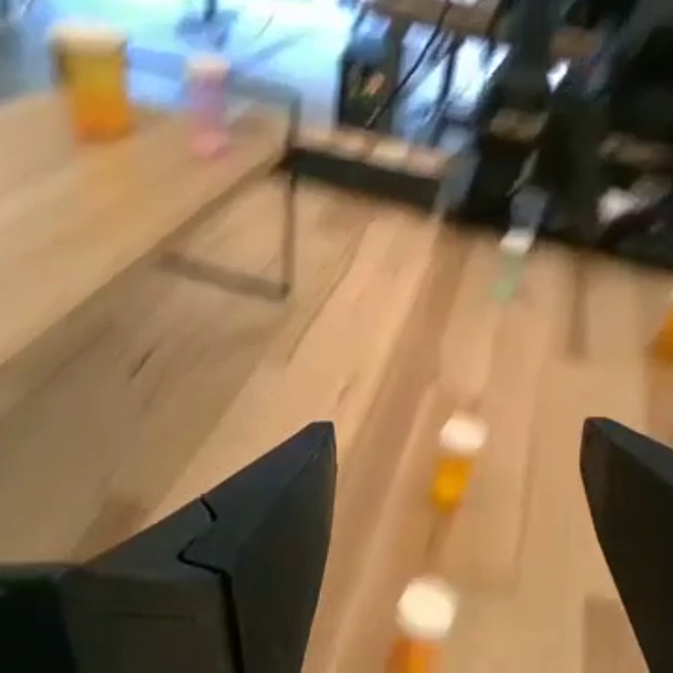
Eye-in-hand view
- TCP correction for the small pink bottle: Left: 14 cm, then up: 9 cm
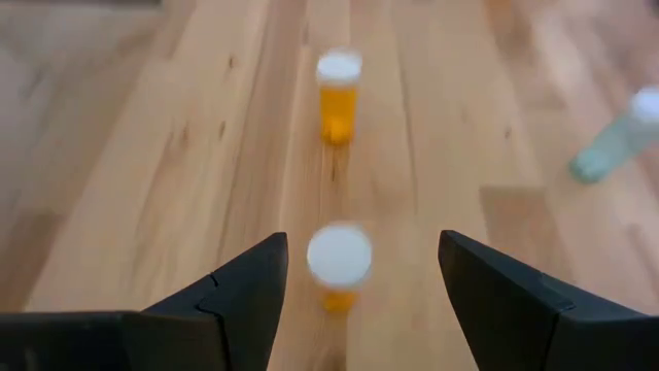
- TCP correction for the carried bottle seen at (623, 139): Right: 16 cm, then up: 2 cm
